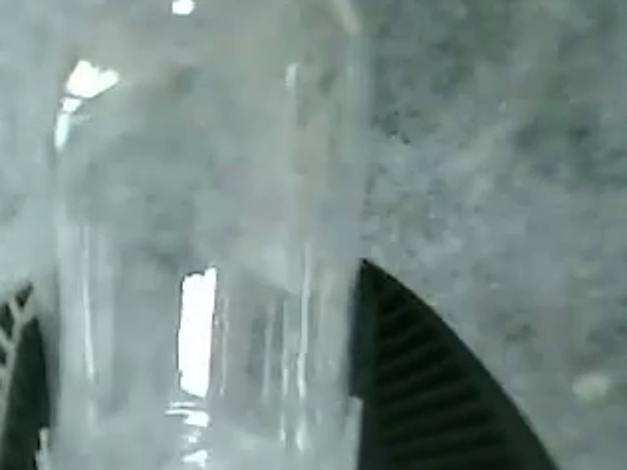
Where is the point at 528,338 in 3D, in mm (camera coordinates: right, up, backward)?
(37, -18, -163)

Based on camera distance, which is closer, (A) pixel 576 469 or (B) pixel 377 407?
(B) pixel 377 407

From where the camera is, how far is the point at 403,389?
0.392 feet

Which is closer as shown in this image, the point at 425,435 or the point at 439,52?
the point at 425,435

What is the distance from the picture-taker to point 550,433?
0.557ft

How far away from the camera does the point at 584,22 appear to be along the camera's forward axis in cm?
14.8

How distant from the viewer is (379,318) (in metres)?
0.134

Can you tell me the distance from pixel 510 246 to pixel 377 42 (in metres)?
0.042

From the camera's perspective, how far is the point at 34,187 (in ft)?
0.491

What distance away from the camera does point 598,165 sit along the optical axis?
6.10 inches

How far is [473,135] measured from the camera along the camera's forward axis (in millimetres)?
152

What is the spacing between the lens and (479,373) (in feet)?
0.403

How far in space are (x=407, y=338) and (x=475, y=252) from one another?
0.109 feet

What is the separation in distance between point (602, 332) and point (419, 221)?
37 mm

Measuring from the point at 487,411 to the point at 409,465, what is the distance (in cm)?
1.5

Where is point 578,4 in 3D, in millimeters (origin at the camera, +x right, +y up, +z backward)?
(41, 36, -147)

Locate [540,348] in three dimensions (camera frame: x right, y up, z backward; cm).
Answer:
(3.9, -2.0, -16.4)

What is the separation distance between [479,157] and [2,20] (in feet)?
0.268

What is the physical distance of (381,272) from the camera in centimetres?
14.6

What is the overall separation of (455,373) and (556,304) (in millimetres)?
46
